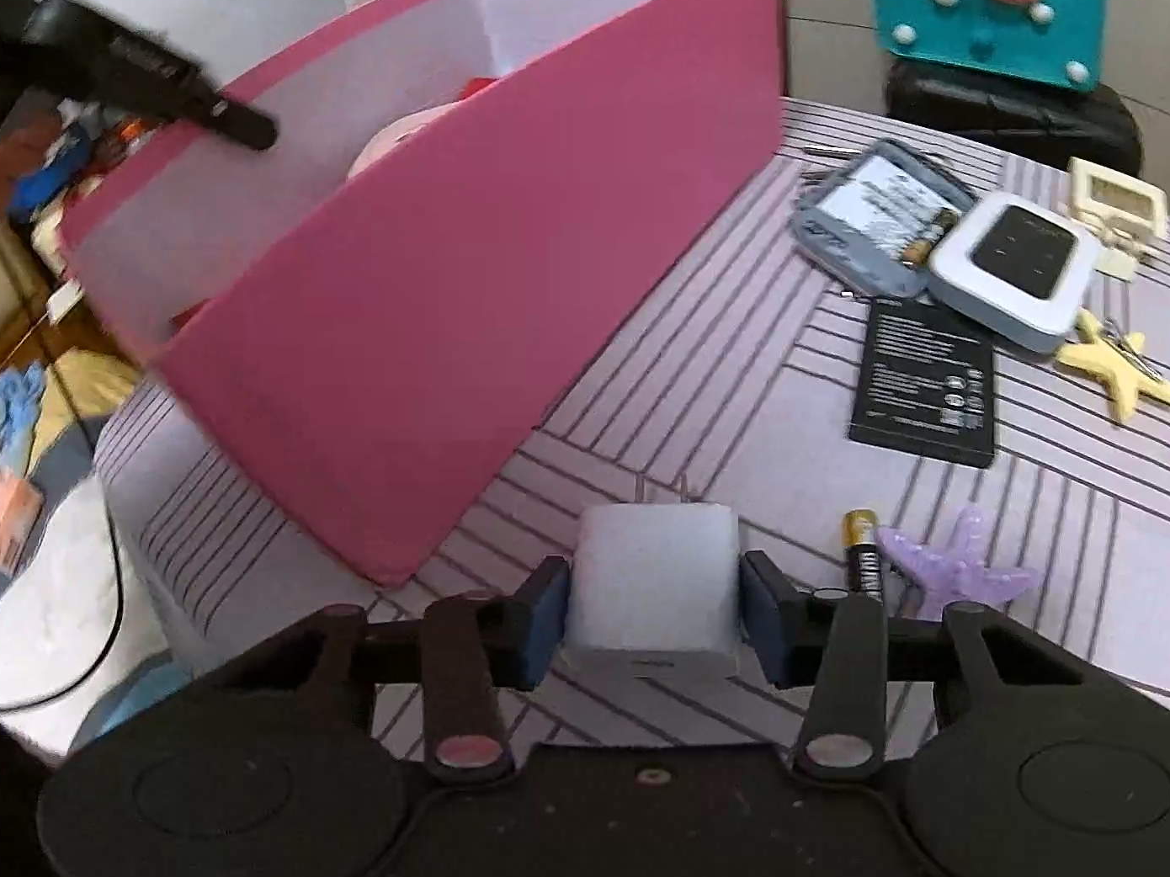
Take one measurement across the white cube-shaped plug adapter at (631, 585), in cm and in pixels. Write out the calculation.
Actual size ~ 3.4 cm
Edge pixels: (572, 580), (738, 594)
Size in pixels = sqrt((738 - 572)**2 + (594 - 580)**2) = 167 px
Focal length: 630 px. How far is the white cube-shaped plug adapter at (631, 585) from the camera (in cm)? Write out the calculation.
Distance = focal length * actual size / size in pixels = 630 * 3.4 / 167 = 12.8 cm
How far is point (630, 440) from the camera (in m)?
0.20
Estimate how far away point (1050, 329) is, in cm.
18.1
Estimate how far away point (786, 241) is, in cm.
25.3
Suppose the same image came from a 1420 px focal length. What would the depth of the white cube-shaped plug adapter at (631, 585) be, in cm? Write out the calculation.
Distance = focal length * actual size / size in pixels = 1420 * 3.4 / 167 = 28.9 cm
